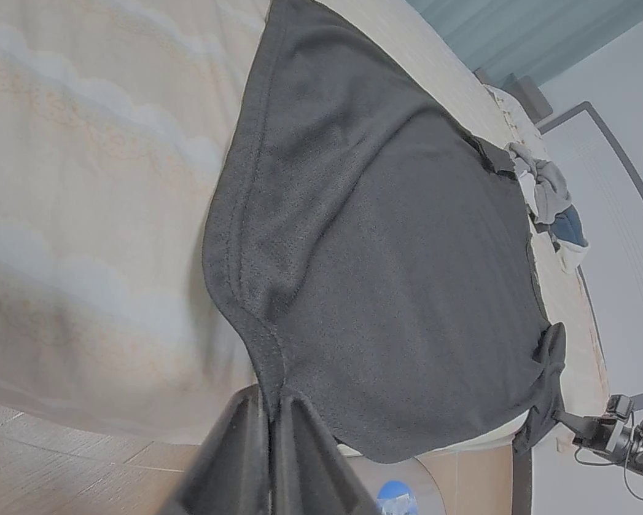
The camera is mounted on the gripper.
Please tell me the depth of the spot at pixel (266, 324) as seen from the camera.
Answer: 129 millimeters
Of the spot at pixel (366, 137) and the spot at pixel (367, 46), which is a longer way from the camera?
Answer: The spot at pixel (367, 46)
What's the camera's distance to the spot at pixel (287, 349)?
Answer: 135 millimeters
Can you measure the spot at pixel (340, 206) to the spot at pixel (266, 324)?
Answer: 86 millimeters
how far away is the spot at pixel (5, 135) from the camera in this shot
Answer: 74 millimeters
